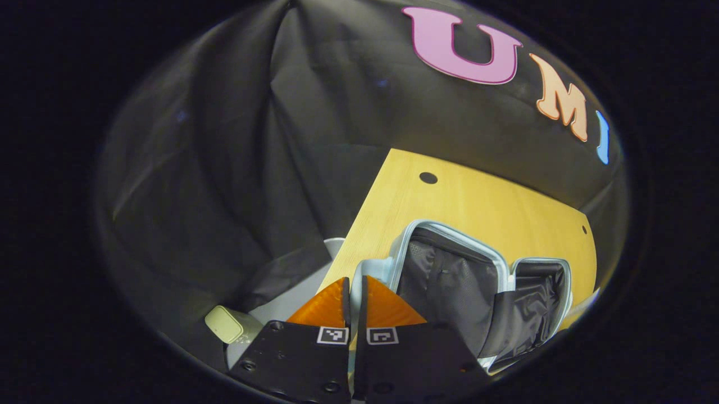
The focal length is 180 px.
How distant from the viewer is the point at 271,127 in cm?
46.5

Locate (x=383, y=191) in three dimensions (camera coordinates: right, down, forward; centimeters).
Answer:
(6.1, -4.2, 45.5)

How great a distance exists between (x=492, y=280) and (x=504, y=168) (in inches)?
18.13

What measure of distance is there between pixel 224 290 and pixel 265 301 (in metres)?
0.269

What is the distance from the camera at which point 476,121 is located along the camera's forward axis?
381 millimetres

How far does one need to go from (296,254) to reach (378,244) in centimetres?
62.7

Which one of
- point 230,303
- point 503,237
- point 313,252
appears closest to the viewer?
point 503,237

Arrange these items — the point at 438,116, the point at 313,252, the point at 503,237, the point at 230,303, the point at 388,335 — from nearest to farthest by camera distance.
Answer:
the point at 388,335
the point at 503,237
the point at 438,116
the point at 230,303
the point at 313,252

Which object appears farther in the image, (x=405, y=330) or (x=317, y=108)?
(x=317, y=108)

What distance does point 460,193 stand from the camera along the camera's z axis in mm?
440

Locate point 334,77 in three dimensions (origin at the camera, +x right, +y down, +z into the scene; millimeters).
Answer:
(-74, -426, 398)

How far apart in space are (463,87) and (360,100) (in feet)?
0.989

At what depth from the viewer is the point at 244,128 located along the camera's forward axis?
380 mm

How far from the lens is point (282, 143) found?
540mm

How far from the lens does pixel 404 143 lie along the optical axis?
0.544m

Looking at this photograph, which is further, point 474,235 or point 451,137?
point 451,137

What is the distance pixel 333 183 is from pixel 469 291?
0.651 metres

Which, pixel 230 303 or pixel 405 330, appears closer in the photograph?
pixel 405 330

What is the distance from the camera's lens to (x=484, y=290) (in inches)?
8.30

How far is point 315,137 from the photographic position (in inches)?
22.59

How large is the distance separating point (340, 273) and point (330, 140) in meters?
0.493

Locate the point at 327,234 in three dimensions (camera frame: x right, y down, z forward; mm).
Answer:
(-177, 178, 954)

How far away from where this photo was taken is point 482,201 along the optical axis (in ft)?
1.367
